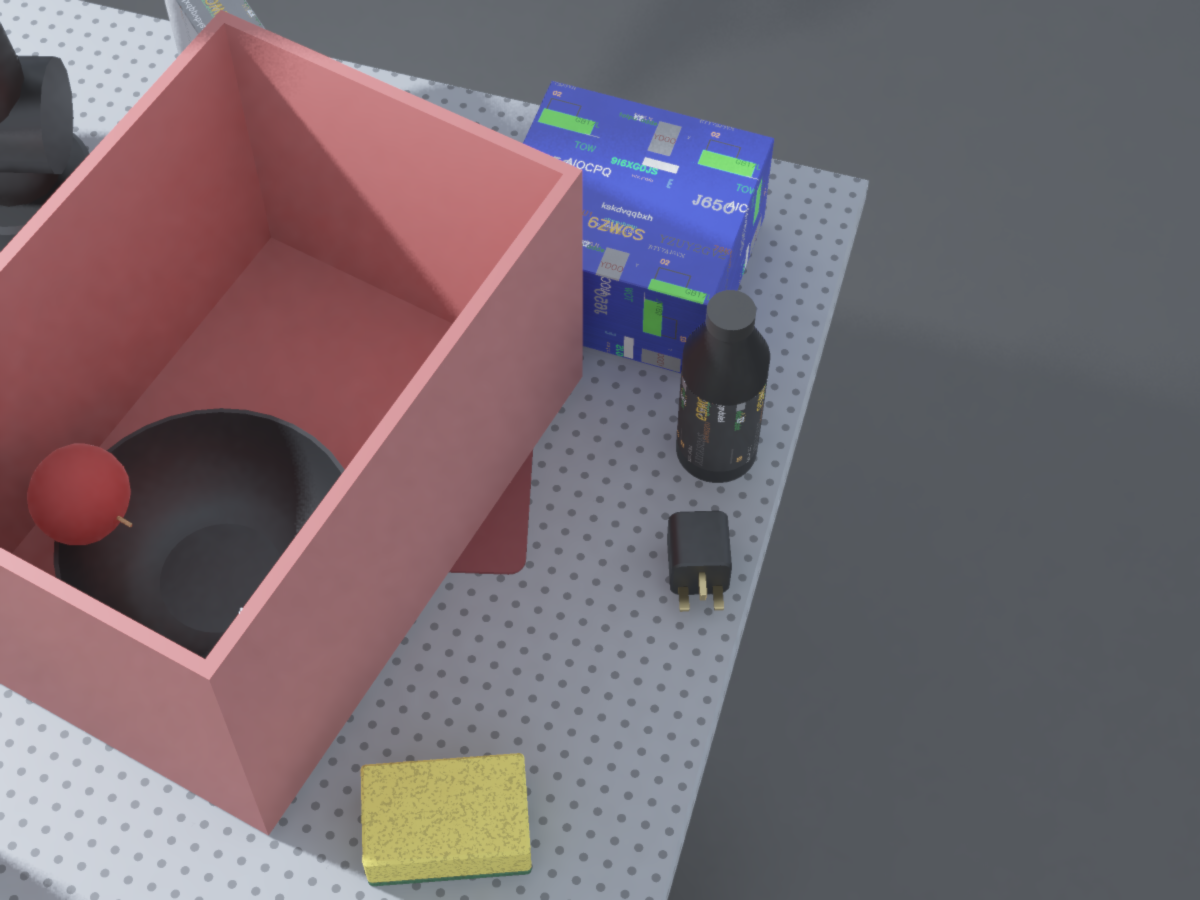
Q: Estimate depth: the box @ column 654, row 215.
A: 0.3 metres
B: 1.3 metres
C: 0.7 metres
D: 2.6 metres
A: B: 1.3 metres
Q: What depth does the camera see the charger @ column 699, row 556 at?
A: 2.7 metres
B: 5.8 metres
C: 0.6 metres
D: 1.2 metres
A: D: 1.2 metres
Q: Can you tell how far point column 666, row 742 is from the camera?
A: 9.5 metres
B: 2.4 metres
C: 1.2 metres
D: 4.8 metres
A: C: 1.2 metres
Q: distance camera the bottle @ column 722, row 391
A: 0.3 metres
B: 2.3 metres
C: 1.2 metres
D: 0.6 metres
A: C: 1.2 metres
